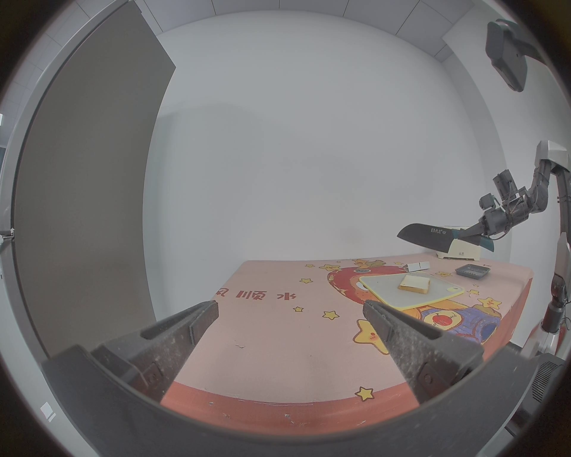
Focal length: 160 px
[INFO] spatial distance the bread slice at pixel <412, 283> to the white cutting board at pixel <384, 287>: 77 mm
